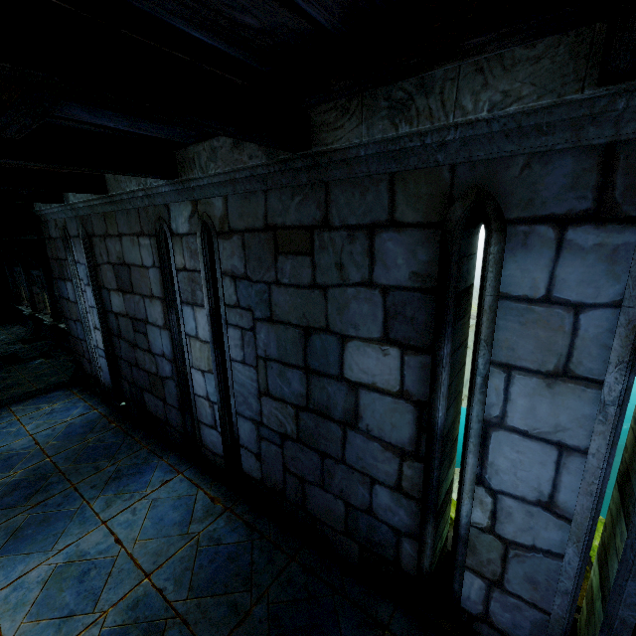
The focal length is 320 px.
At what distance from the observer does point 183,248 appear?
403 cm

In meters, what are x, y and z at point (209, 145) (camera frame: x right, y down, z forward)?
(-1.06, -1.68, 3.10)

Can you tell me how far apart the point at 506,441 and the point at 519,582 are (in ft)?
3.82

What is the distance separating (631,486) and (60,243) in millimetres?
9198

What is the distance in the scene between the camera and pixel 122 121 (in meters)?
2.54

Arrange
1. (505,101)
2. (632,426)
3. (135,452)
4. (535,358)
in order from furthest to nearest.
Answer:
1. (135,452)
2. (632,426)
3. (535,358)
4. (505,101)

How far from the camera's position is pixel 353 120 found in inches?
86.2

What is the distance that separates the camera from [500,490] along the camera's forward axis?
232cm

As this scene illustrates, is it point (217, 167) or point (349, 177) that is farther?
point (217, 167)

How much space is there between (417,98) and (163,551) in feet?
16.3

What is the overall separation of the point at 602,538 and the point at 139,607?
13.6 feet

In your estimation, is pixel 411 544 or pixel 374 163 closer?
pixel 374 163

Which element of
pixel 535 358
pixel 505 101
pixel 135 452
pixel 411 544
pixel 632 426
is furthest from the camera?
pixel 135 452

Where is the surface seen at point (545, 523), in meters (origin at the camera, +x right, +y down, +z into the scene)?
(1.56, 1.41, 2.18)

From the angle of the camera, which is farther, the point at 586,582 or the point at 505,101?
the point at 586,582

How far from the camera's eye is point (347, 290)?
2.71m

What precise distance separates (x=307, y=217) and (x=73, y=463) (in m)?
5.55

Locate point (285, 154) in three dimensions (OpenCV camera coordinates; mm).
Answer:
(-263, -1331, 2590)

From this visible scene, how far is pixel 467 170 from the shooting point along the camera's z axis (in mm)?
1983

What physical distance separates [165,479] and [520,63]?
586 cm

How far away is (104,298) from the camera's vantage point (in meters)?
5.95

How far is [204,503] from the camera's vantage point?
430 centimetres

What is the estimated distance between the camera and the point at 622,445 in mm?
28859
